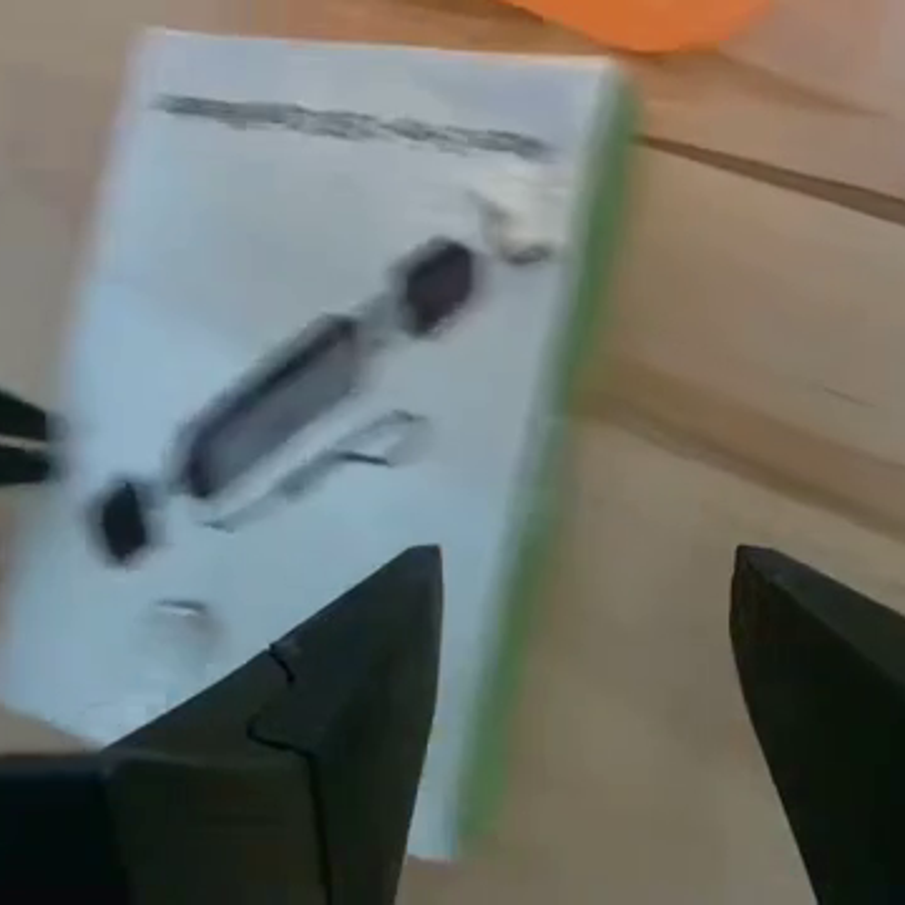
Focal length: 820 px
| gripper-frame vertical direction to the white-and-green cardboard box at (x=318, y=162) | up |
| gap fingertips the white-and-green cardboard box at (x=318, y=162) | 7.9 centimeters |
